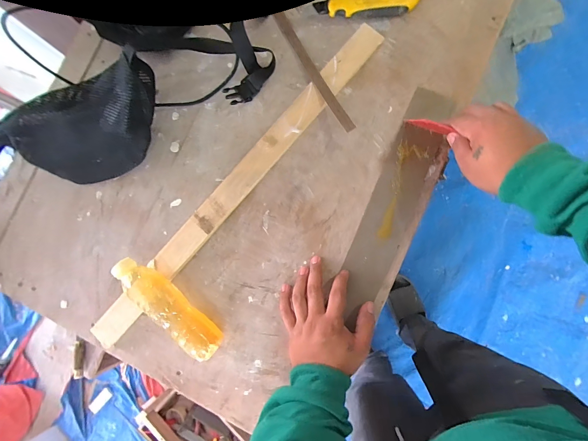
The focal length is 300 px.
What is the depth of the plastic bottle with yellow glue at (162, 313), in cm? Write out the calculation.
Opposite edges: (119, 261), (215, 352)
Physical span ≈ 18.9 cm
Span in the image = √((215 - 119)² + (352 - 261)²) = 132 px
Distance from the camera = focal length × physical span / span in the image = 300 × 18.9 / 132 = 43.0 cm
